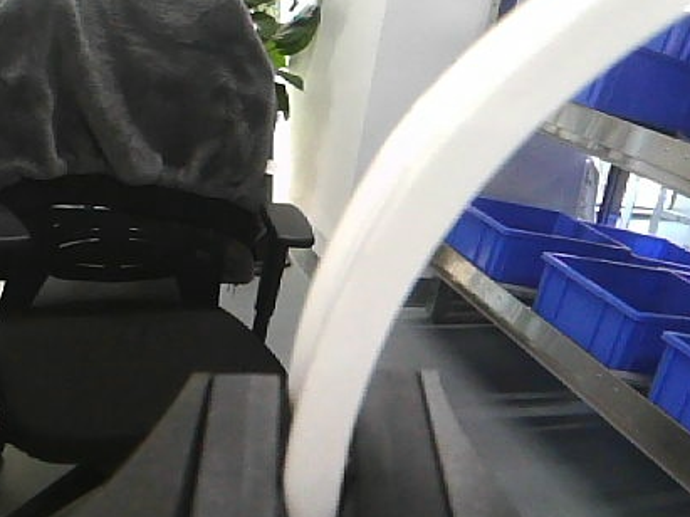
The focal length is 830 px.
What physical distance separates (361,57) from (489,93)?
252.6 centimetres

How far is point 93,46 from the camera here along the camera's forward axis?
152.4cm

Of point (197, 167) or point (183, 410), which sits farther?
point (197, 167)

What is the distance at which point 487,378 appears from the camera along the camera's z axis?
253.9 centimetres

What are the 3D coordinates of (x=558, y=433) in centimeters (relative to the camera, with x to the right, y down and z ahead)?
(56.5, 46.4, 232.7)

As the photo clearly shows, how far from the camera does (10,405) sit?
129.0 cm

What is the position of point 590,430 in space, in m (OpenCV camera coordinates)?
(0.663, 0.464, 2.380)

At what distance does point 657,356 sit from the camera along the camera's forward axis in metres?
1.924

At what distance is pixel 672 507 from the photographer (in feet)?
7.006

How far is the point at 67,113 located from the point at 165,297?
1.453 ft

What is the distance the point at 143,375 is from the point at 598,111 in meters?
1.142

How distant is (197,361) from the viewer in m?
1.501

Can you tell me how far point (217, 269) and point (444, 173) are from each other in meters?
1.674

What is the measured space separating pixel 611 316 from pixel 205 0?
112.4 cm

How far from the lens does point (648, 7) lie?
0.080m

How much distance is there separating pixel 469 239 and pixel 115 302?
109.6 centimetres

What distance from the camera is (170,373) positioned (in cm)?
144.8

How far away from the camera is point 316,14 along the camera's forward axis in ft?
9.407

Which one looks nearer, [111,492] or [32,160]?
[111,492]

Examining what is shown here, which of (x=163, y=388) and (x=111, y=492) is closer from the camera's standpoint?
(x=111, y=492)

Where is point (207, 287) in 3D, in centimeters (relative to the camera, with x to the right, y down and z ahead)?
(-28.8, 6.2, 174.4)
